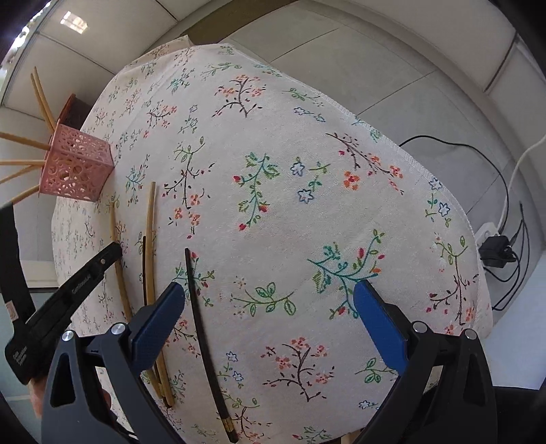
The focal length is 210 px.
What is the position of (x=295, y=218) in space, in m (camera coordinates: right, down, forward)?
(0.016, -0.005, 0.128)

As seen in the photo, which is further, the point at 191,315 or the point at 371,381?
the point at 191,315

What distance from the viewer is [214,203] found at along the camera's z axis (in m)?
0.150

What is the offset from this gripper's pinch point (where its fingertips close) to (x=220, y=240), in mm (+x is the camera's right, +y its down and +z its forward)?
(-35, -26, 16)

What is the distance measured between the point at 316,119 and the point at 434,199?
0.101 meters

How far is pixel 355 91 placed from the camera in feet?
1.224

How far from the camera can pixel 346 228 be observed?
4.60 inches

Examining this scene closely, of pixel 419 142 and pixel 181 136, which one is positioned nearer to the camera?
pixel 181 136

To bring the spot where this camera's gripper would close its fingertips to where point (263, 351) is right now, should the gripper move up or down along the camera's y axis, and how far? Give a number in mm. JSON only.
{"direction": "down", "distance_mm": 51}

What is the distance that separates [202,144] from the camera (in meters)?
0.159

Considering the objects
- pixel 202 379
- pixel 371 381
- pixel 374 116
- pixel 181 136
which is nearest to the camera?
pixel 371 381

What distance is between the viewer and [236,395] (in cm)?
13.0

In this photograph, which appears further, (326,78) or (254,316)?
(326,78)

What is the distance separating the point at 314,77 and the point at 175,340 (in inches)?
22.02

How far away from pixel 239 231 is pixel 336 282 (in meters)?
0.070

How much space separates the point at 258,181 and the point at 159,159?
0.113 m

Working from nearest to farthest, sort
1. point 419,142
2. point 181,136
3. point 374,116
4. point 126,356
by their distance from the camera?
point 126,356 < point 181,136 < point 419,142 < point 374,116

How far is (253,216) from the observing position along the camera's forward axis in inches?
5.41

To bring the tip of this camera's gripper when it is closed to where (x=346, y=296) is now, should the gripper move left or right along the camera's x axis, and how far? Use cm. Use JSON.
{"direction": "right", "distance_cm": 4.4}

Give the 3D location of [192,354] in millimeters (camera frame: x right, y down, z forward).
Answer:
(-66, 109, 147)

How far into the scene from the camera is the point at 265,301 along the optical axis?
5.12 inches

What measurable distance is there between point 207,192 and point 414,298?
0.522 ft

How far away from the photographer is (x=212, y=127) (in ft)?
0.518

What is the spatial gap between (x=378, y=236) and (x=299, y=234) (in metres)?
0.048

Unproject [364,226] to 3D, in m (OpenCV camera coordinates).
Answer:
(0.055, 0.001, 0.113)

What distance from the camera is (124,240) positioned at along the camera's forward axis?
189 millimetres

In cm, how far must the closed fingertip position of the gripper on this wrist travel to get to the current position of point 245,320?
3.3
